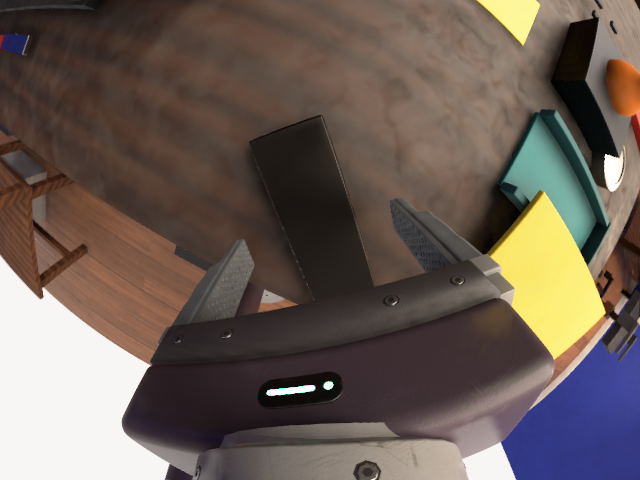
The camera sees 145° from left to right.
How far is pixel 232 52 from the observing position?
6.49 inches

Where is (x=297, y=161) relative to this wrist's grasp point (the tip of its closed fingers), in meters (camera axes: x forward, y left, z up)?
(-0.002, 0.016, 0.055)

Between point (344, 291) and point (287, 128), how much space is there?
5.92 inches

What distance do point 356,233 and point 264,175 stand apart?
88mm

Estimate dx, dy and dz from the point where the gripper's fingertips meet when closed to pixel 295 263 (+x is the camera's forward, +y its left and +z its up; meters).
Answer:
(0.062, 0.023, -0.028)

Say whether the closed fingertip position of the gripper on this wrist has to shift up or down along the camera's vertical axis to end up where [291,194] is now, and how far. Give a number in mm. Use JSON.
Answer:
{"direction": "up", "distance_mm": 31}

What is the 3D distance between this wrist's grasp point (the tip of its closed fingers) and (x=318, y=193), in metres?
0.03

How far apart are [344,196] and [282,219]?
53mm

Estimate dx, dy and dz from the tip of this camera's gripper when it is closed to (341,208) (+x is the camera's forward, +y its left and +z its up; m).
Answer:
(0.014, -0.018, 0.021)

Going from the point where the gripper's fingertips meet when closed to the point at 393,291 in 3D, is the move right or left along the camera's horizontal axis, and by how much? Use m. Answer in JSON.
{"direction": "right", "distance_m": 0.022}

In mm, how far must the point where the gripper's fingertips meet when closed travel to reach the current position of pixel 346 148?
79

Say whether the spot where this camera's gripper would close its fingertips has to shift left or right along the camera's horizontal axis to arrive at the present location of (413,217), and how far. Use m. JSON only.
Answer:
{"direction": "right", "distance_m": 0.055}

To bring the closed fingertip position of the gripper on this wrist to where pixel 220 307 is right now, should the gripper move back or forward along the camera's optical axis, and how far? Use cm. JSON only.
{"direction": "back", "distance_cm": 6.0}

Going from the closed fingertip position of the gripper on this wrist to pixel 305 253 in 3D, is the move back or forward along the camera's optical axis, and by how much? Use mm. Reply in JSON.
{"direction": "forward", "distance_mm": 29}

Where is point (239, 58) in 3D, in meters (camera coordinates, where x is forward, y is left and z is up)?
(0.168, 0.068, 0.153)

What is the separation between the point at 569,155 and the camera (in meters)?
0.18

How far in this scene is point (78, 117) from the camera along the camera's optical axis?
0.17m

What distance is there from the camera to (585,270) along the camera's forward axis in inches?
8.26

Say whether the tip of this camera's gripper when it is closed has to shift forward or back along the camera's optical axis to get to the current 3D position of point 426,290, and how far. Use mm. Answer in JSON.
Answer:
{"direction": "back", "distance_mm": 120}

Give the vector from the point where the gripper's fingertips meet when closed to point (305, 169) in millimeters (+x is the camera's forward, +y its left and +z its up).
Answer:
(0, 10, 49)
